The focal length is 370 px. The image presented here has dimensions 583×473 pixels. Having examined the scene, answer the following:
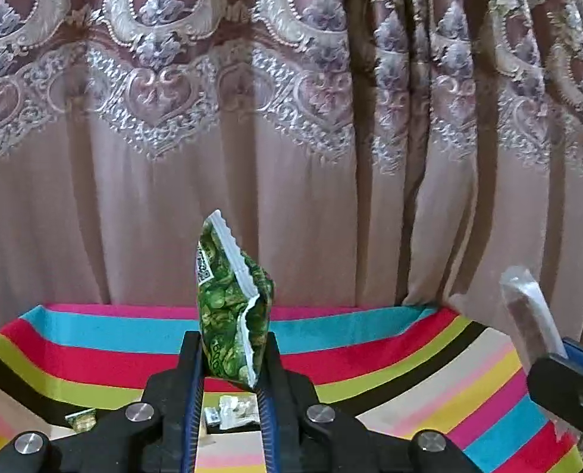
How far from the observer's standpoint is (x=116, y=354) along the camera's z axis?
0.549m

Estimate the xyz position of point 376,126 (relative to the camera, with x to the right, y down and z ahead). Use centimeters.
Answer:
(15.1, -18.6, 60.0)

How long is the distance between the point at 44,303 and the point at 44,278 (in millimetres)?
50

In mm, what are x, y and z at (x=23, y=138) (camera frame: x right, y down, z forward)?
(-410, -159, 445)

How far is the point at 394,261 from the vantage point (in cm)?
67.4

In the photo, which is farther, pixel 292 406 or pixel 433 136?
pixel 433 136

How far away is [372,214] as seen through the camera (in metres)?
0.634

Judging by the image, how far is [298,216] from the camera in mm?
611

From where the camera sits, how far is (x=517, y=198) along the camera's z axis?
1.980ft

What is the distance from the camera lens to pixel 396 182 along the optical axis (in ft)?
2.042

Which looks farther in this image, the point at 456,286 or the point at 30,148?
the point at 456,286

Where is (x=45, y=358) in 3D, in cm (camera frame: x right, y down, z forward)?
(-39.9, 20.4, 48.2)

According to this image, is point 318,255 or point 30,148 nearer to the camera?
point 30,148

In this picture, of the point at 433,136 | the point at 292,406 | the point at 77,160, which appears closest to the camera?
the point at 292,406

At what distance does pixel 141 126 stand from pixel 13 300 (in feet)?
1.254

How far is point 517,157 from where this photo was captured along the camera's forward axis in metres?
0.591

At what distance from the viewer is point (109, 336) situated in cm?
56.1

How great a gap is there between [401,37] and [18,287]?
80.1 centimetres

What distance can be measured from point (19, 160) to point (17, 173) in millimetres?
22

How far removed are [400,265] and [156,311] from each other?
462mm

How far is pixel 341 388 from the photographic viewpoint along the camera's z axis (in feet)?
2.044

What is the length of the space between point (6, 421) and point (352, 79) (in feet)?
2.453

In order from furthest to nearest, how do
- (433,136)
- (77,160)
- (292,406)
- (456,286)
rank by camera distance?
(456,286), (433,136), (77,160), (292,406)
